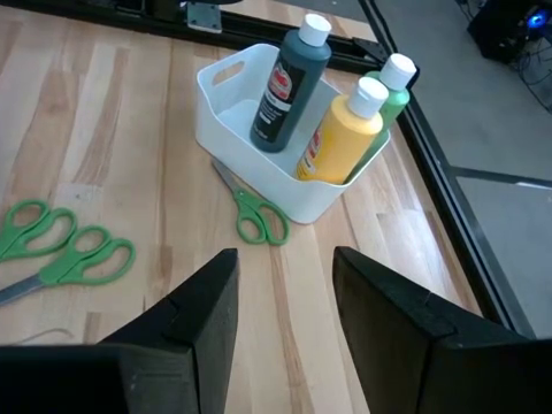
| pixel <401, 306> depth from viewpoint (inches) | 2.9 |
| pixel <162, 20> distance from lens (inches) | 20.7 |
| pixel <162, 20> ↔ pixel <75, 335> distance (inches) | 17.3 |
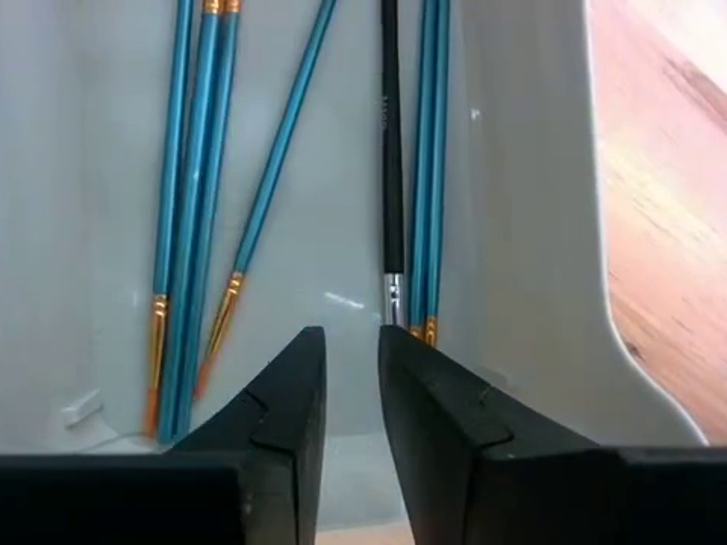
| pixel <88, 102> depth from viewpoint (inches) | 5.7 |
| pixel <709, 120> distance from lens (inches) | 7.6 |
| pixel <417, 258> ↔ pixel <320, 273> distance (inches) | 1.3 |
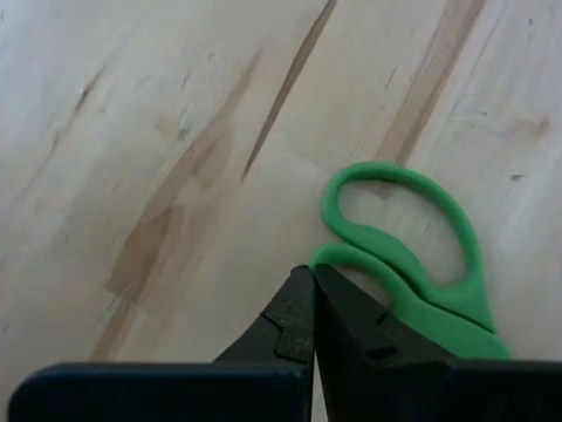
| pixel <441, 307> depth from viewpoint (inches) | 4.6 |
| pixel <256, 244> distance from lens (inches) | 4.6 |
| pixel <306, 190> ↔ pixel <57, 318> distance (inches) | 3.3 |
